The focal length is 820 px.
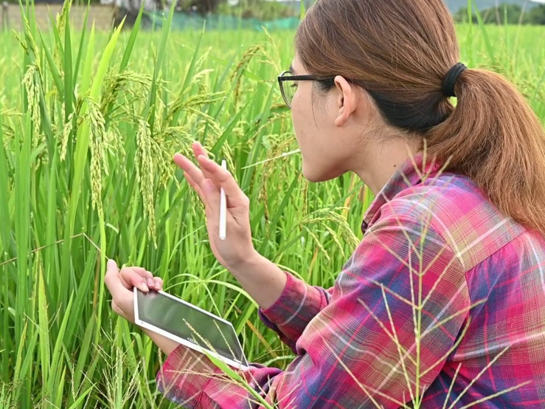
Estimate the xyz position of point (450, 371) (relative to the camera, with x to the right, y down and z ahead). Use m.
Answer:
(0.27, 0.25, 1.24)

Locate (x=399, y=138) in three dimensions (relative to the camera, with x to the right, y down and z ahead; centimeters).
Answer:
(21, -11, 138)

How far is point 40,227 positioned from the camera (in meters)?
1.51

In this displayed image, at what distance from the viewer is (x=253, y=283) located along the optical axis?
1534 mm

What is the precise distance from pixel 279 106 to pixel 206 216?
0.67 meters

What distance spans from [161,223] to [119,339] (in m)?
0.27

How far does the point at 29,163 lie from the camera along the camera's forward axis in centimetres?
143

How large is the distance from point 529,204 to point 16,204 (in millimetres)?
864

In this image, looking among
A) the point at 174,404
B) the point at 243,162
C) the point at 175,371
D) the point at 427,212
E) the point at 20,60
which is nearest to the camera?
the point at 427,212

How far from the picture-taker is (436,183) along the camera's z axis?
1250mm

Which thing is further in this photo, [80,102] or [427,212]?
[80,102]

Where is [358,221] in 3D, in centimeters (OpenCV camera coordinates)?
(23, 5, 224)

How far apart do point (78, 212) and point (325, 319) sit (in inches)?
22.9

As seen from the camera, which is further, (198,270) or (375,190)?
(198,270)

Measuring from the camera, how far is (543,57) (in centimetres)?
481

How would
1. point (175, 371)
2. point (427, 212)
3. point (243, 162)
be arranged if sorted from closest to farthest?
point (427, 212) < point (175, 371) < point (243, 162)

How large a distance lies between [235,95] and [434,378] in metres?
1.24

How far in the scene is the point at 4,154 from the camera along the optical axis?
1505 mm

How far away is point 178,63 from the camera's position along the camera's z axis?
13.9 feet

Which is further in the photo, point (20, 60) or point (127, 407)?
point (20, 60)

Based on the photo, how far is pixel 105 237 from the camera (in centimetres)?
164

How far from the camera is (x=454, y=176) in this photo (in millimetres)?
1266

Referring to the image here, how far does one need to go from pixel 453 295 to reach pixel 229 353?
1.70 feet
